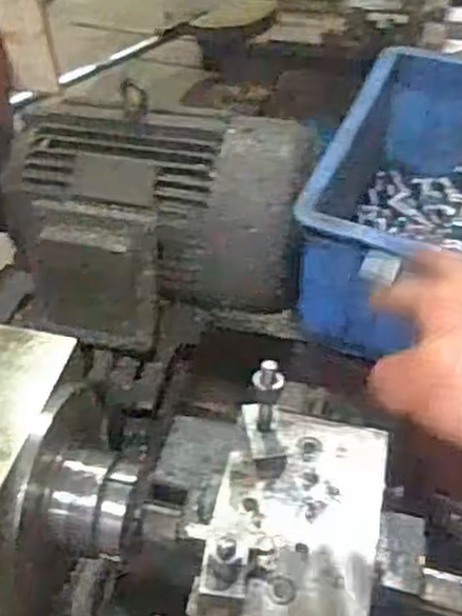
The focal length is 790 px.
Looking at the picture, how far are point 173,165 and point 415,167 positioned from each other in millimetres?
285

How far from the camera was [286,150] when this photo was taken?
2.465ft

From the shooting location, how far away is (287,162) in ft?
2.426

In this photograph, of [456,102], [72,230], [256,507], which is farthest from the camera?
[456,102]

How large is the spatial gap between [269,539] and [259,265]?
0.980 ft

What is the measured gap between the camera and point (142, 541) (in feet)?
2.040

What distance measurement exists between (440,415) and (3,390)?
0.914ft

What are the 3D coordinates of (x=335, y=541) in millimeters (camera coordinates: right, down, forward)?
(71, 162, 548)

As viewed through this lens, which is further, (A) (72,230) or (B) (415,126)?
(B) (415,126)

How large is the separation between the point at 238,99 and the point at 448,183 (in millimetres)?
620

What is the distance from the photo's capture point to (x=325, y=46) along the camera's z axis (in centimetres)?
131.5

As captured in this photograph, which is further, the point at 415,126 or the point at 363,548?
the point at 415,126

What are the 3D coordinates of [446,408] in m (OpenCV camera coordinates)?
(0.107, 0.051, 0.405)

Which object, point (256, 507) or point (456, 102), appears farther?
point (456, 102)

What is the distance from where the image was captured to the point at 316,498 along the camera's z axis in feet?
1.900

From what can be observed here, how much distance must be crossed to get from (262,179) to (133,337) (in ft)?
0.621

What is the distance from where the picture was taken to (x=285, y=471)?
1.936ft

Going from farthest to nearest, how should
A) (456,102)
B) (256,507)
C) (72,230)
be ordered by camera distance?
(456,102) → (72,230) → (256,507)

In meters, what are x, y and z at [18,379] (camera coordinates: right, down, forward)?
(-0.144, 0.049, 0.520)

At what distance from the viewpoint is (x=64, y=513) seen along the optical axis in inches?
19.84

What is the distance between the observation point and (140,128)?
77.6cm

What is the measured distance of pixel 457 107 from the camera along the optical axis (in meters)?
0.845

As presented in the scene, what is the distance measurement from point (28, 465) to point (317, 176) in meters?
0.344
